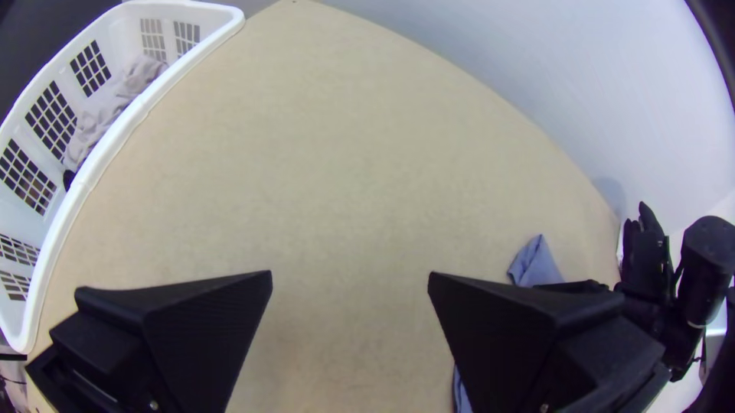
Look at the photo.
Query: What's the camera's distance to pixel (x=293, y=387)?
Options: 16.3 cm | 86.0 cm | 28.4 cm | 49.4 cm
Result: 16.3 cm
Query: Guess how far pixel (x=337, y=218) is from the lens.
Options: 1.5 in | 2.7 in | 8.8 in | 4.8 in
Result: 8.8 in
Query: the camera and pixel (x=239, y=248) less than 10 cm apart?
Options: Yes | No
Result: No
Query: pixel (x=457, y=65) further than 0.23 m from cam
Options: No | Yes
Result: Yes
